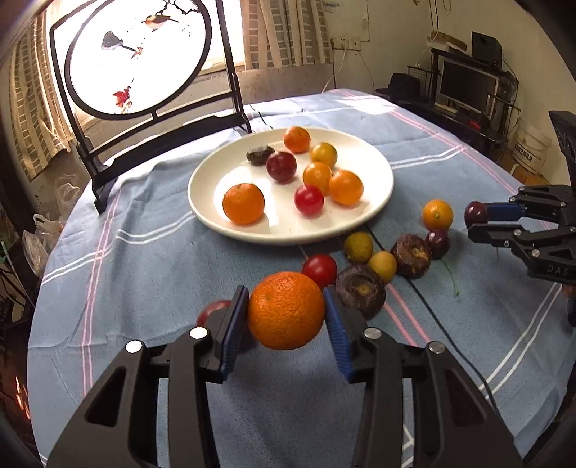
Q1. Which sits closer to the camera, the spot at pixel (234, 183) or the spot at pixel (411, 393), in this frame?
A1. the spot at pixel (411, 393)

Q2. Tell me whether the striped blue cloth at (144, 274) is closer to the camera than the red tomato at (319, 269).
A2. no

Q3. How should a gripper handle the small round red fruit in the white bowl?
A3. Grasp it gently around its sides so it isn't squashed.

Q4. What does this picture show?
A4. A black gripper holds an orange fruit over a table with a striped blue-grey cloth, where a white bowl and loose fruits sit and another robot gripper holds a small dark fruit at the right.

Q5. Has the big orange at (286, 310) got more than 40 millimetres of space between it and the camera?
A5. yes

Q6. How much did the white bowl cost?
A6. The photo can't tell its price.

